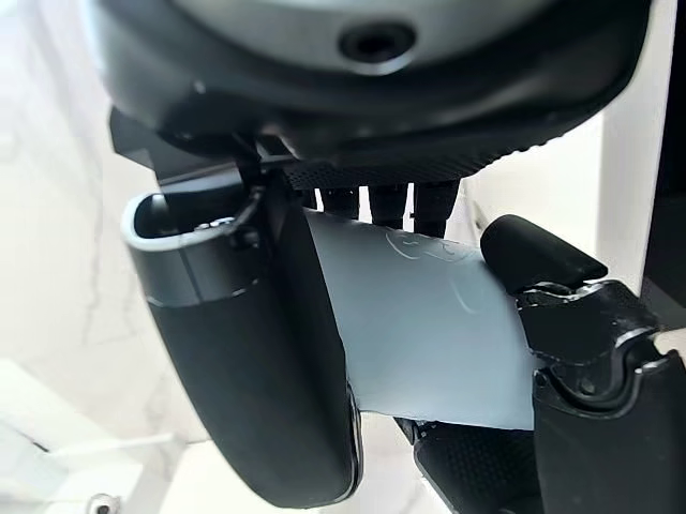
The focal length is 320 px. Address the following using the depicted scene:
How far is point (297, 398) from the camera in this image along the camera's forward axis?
0.07 m

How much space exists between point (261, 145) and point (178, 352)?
0.145 feet

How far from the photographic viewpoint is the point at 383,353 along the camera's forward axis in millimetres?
107

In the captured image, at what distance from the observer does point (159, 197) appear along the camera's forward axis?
63 mm

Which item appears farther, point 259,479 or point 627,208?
point 627,208

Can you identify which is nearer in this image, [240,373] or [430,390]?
[240,373]

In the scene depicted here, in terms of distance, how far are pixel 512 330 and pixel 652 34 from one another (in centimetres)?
21.8

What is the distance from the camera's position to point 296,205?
0.245 feet

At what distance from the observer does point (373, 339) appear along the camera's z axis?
0.11 metres

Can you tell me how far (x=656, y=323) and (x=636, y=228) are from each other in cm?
22.7

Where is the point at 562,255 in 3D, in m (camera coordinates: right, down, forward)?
(0.067, -0.004, 0.098)

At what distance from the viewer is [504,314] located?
110 millimetres

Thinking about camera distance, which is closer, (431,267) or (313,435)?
(313,435)

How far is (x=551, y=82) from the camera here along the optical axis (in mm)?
47

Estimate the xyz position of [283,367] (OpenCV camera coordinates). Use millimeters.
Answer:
(-13, 21, 70)

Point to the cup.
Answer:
(429, 322)

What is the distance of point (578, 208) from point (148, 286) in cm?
34.8

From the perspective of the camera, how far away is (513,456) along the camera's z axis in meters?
0.14
